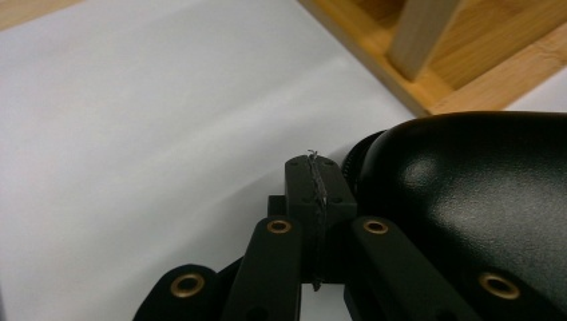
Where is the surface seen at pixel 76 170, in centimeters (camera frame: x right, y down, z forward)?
(-10.5, 0.5, 14.6)

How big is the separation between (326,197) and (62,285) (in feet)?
0.407

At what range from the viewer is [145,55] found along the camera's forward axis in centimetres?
17.5

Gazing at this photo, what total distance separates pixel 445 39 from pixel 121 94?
0.187 meters

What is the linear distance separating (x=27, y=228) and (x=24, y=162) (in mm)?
36

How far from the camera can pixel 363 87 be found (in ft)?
0.522

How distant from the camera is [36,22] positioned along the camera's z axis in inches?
7.48

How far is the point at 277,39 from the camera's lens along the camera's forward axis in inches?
6.93

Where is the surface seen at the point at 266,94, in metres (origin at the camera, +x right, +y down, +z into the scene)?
(-0.009, -0.037, 0.160)

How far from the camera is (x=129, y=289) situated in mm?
122

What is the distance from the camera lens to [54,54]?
0.584ft

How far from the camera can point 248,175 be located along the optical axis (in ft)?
0.463

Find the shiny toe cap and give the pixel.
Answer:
[468, 201]

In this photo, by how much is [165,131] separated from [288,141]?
0.214 ft

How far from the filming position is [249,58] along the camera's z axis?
0.560 ft
